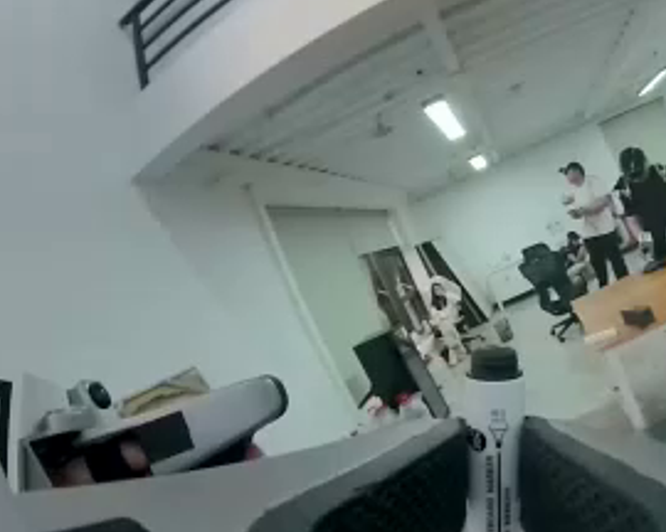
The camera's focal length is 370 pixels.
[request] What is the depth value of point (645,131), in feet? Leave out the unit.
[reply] 14.1
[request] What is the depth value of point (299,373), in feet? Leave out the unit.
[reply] 10.1
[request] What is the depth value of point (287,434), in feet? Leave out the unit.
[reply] 8.8
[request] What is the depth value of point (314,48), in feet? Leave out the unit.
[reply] 5.9
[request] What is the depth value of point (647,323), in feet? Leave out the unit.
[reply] 4.2
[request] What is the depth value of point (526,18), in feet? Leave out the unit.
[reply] 7.3
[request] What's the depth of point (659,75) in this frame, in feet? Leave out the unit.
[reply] 11.3
